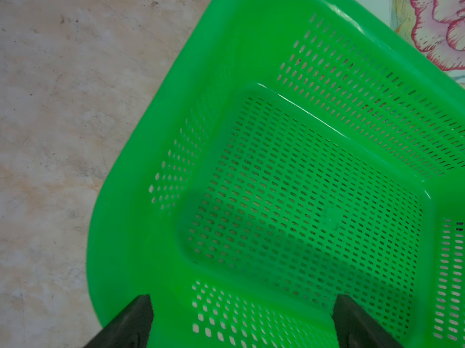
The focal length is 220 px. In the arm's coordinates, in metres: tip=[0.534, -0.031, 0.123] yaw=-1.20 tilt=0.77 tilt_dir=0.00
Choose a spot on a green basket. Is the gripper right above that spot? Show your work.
Green basket: pixel (313, 174)
Where the gripper would land: (206, 278)
Offset right in the image ≈ 0.115 m
Offset up in the image ≈ 0.094 m
Image right, in the arm's axes = (cos(yaw), sin(yaw)) = (cos(-1.20), sin(-1.20)) = (0.362, -0.932)
Image up, in the arm's axes = (-sin(yaw), cos(yaw)) = (0.932, 0.362)
Move = offset right · image right + offset up · image up = 0.115 · (0.362, -0.932) + 0.094 · (0.932, 0.362) = (0.129, -0.073) m
Goal = tip + move = (0.534, -0.031) + (0.129, -0.073) = (0.663, -0.104) m
Distance to move = √(0.129² + (-0.073)²) = 0.148 m
Lined up (within 0.02 m)? 0.148 ≥ 0.02, so no
